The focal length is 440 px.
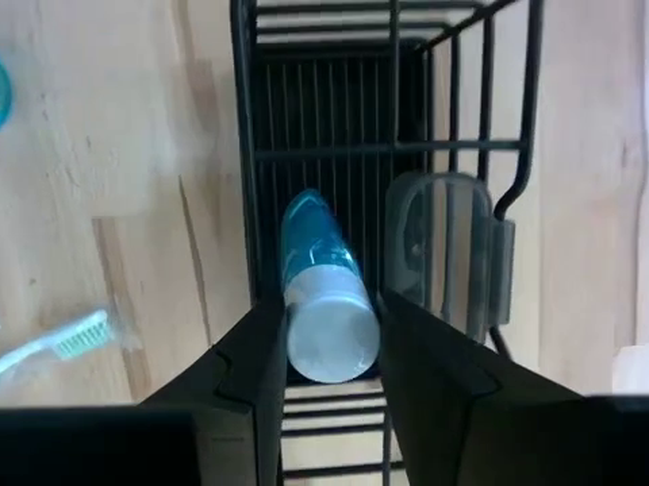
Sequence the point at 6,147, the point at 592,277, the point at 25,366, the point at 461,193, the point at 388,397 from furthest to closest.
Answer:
the point at 592,277, the point at 25,366, the point at 6,147, the point at 461,193, the point at 388,397

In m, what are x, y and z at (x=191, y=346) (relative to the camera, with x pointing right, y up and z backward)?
(-0.069, -0.053, -0.223)

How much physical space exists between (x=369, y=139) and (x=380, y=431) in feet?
0.521

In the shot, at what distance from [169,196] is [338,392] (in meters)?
0.137

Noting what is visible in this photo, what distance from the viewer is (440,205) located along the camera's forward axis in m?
0.142

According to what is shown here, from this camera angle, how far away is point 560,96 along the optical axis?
22.0 centimetres

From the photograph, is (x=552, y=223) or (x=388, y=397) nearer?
(x=388, y=397)

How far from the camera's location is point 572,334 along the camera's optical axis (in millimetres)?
250

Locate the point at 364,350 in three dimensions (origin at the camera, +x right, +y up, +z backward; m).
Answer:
(0.009, -0.024, -0.099)

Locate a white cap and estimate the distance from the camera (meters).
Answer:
(323, 292), 0.099 meters

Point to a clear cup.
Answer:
(438, 250)

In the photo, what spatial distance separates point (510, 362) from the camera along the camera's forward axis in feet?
0.237

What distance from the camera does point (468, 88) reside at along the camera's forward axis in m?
0.214

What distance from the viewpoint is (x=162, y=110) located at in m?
0.198

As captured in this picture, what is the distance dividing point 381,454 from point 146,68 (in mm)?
237

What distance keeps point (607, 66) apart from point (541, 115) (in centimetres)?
3.9

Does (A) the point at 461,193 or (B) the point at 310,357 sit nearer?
(B) the point at 310,357

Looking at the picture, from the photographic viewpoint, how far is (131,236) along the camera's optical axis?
0.207 metres

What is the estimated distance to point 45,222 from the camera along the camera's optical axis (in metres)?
0.200
